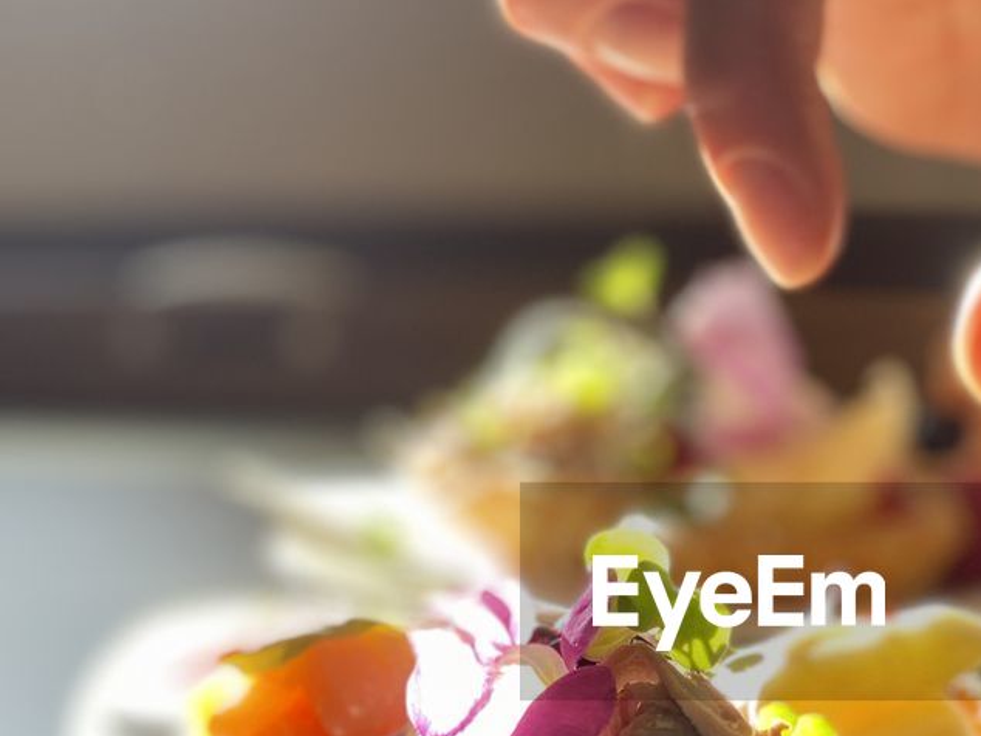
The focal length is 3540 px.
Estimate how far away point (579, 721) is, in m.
0.36
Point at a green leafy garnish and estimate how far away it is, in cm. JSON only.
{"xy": [646, 605], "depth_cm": 36.5}
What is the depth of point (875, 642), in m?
0.41
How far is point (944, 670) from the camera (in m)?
0.42
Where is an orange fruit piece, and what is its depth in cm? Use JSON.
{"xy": [305, 704], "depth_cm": 39.9}
